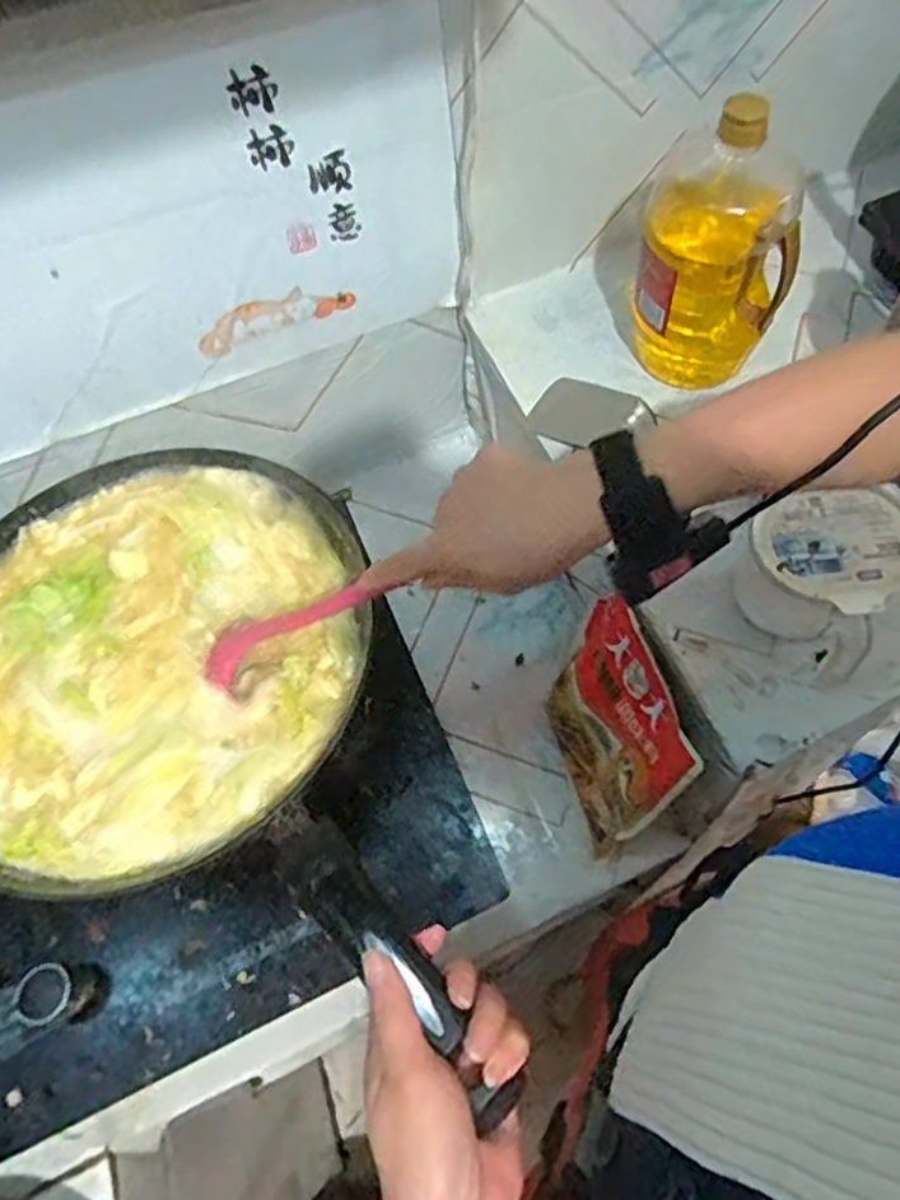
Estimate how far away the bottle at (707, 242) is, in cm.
62.0
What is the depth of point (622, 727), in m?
0.64
